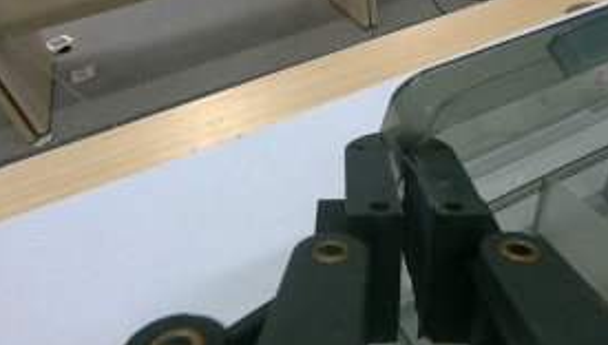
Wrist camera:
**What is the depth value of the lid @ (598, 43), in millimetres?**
102 millimetres

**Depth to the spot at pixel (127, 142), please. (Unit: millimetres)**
398 millimetres

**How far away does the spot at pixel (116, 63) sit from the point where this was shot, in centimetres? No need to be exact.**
194 centimetres

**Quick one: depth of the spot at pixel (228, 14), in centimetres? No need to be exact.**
211 centimetres

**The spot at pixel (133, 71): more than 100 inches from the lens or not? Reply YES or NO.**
NO

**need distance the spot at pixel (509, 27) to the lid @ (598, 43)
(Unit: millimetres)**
368 millimetres

